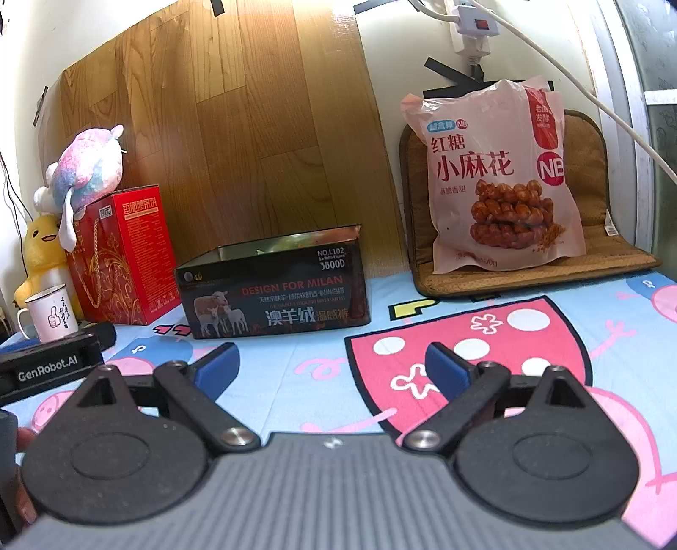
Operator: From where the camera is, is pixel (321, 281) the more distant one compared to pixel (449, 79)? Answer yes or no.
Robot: no
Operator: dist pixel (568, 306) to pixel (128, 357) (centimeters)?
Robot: around 46.8 centimetres
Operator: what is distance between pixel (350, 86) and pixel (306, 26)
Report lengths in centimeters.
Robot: around 12.6 centimetres
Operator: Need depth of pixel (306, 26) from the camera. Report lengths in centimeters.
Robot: around 36.0 centimetres
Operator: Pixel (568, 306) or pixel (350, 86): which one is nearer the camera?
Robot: pixel (568, 306)
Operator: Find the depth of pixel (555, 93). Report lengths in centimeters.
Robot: around 28.9 centimetres
